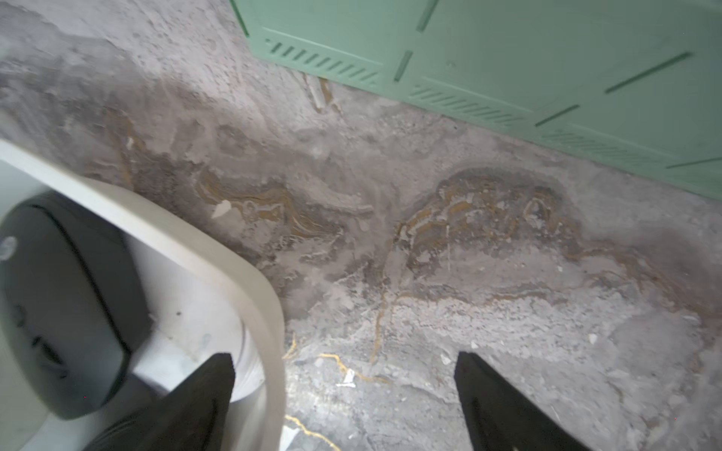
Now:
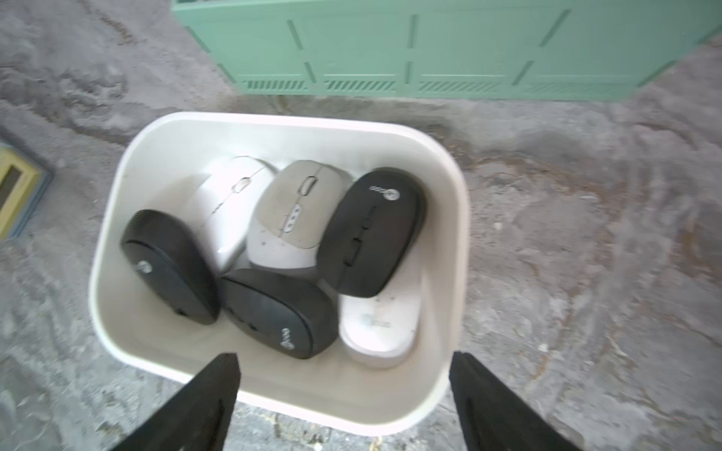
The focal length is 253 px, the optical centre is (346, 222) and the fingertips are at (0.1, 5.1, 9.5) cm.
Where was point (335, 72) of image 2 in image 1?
[444, 79]
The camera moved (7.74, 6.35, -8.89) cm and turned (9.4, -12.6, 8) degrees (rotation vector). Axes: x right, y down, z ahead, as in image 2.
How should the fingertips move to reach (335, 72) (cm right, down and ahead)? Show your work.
Same point in image 1: (444, 79)
Lens distortion: small
Corrected for the turn = (444, 79) rotated by (-9.4, 12.6, -8) degrees = (484, 102)
Parallax in x = 484 - 335 = 149 px
Pixels from centre = 484 - 346 = 138 px
Depth = (focal length * move right - pixels from centre * move ahead) / parallax = (253 * 7.74 - 138 * (-8.89)) / 149 = (1958.22 - (-1226.82)) / 149 = 3185.04 / 149 = 21.4 cm
Right of the camera ≈ -0.9 cm
Down from the camera ≈ -11.9 cm
From the fingertips = (right, down, depth) - fingertips = (-0.9, -11.9, 21.4) - (0.1, 5.1, 9.5) = (-1.0, -17.0, 11.9) cm
Would closing now pinch that exact spot? no
